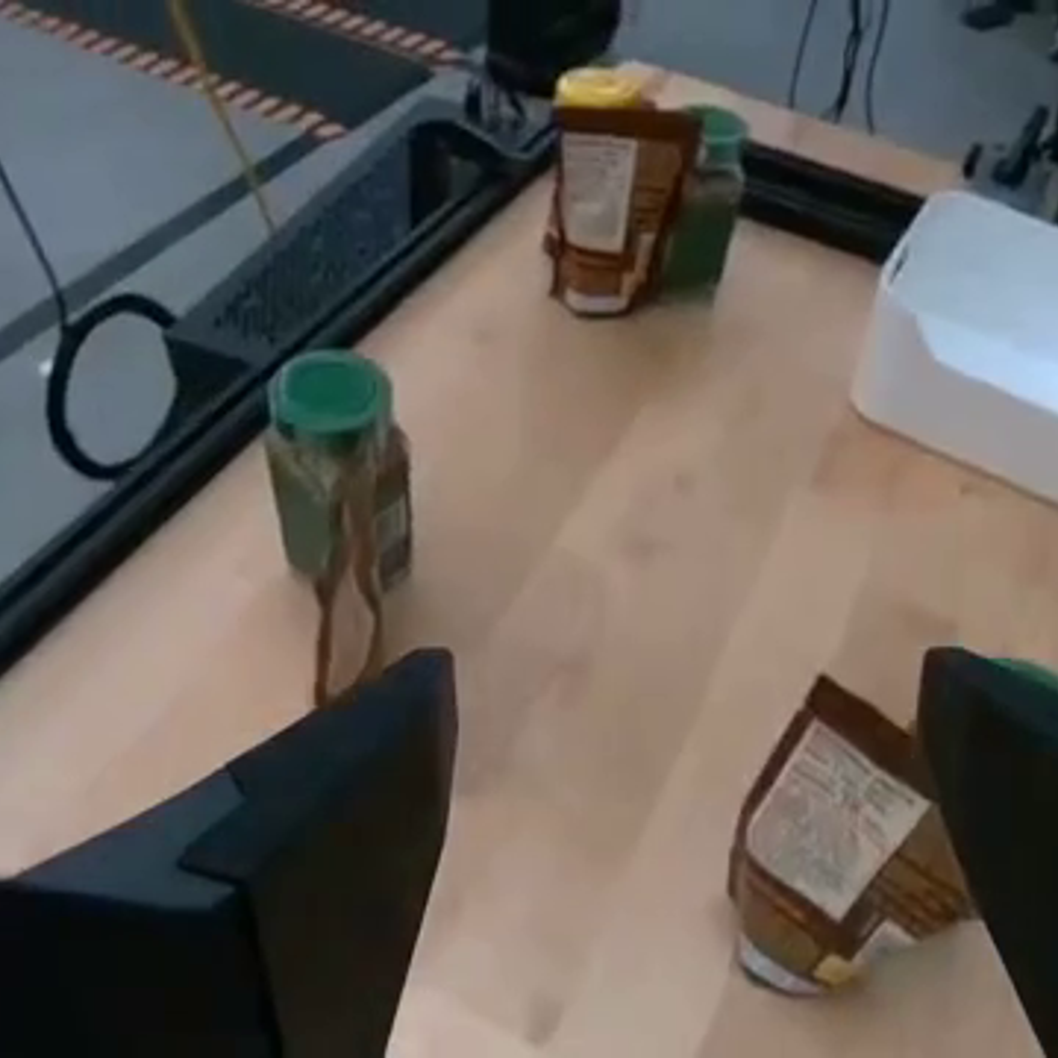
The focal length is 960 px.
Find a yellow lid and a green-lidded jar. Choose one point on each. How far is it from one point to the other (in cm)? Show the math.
Yellow lid: pixel (592, 86), depth ~ 50.7 cm
Green-lidded jar: pixel (330, 392), depth ~ 34.9 cm
Offset in the image plane ~ 21.1 cm
Depth offset = 50.7 - 34.9 = 15.8 cm
Distance = sqrt(offset in the image plane**2 + depth offset**2) = sqrt(21.1**2 + 15.8**2) = 26.4 cm
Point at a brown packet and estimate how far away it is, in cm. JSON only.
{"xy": [844, 883], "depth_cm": 29.3}
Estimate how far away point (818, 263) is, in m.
0.640
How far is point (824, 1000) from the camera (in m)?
0.331
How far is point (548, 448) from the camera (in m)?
0.494
